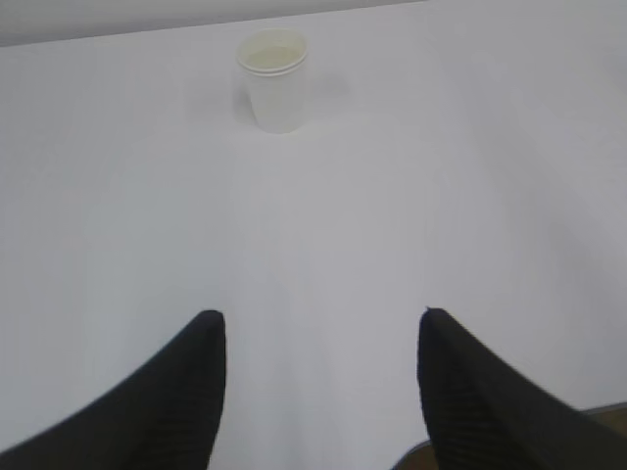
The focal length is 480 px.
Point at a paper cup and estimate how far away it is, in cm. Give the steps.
Location: (270, 58)
Opposite edges: (271, 29), (271, 132)
Size in the image = 132 − 29 = 103 px
Physical size ≈ 10.3 cm
Depth = focal length × physical size ÷ size in the image = 480 × 10.3 ÷ 103 = 48.0 cm
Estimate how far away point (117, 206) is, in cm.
46.4
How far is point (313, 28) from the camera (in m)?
0.650
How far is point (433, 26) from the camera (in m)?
0.640
